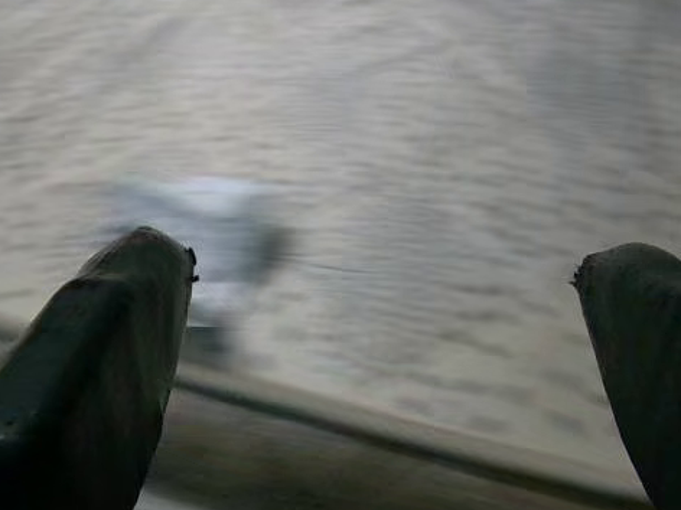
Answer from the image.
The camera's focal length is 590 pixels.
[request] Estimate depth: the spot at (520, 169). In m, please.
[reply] approximately 0.307m
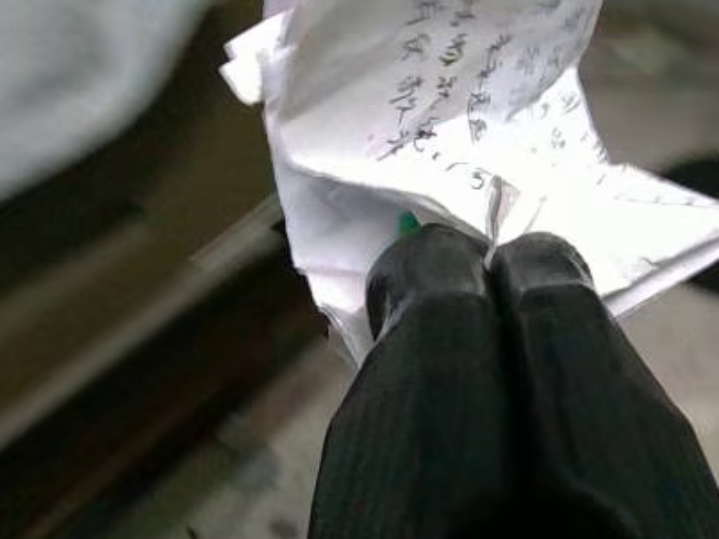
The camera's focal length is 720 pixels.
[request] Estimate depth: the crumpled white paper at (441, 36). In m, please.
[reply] approximately 0.106m
